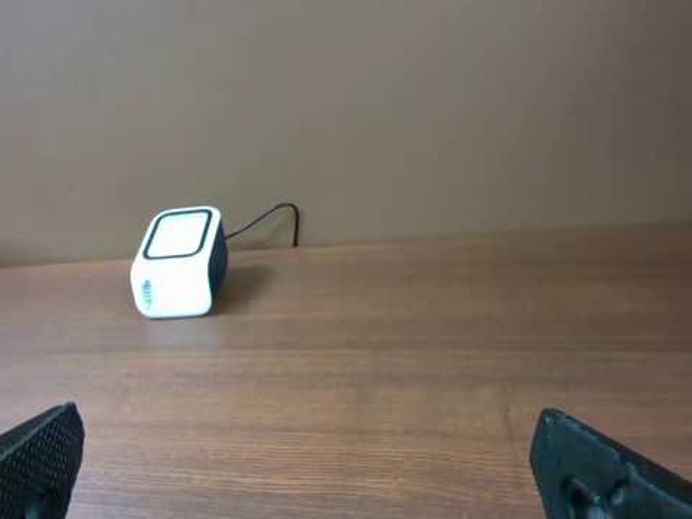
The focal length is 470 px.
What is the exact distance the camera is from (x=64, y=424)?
3.29 inches

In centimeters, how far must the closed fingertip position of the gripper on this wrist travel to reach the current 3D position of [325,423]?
26.8

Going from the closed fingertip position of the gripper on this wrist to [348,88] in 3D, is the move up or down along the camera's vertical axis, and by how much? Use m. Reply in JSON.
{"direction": "up", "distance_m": 0.236}

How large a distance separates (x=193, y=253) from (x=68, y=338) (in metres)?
0.168

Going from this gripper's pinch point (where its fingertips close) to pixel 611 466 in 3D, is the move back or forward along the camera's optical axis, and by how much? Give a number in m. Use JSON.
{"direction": "back", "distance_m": 0.020}

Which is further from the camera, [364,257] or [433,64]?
[364,257]

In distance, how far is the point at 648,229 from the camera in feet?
1.917

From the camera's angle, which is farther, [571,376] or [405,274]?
[405,274]

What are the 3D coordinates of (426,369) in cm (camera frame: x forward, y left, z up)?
(39.2, -6.5, -9.1)

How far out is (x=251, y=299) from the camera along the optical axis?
0.528 m

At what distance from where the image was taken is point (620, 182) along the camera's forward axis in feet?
1.921

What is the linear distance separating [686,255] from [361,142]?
37.4cm

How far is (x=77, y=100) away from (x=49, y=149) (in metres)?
0.088

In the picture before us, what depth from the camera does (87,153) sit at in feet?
2.002

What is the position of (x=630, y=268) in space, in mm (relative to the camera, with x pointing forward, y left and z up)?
(508, -294, -10)

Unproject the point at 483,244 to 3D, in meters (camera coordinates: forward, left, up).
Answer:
(0.597, -0.169, 0.019)

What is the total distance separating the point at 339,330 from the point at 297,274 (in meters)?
0.139

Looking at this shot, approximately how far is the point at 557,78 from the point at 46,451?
588 mm

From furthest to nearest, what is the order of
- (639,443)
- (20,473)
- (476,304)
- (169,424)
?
(476,304) → (169,424) → (639,443) → (20,473)

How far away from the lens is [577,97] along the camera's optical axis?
21.41 inches

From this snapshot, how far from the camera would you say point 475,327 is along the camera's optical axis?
43.9 cm

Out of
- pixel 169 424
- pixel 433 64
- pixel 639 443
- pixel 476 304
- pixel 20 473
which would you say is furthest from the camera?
pixel 433 64

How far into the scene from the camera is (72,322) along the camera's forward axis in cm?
51.9

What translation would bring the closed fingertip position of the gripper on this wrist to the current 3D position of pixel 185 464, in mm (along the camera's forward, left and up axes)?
(226, 105, -111)

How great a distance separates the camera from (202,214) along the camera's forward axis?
1.794 feet

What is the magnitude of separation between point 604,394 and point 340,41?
0.432 metres

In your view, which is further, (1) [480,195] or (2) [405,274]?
(1) [480,195]
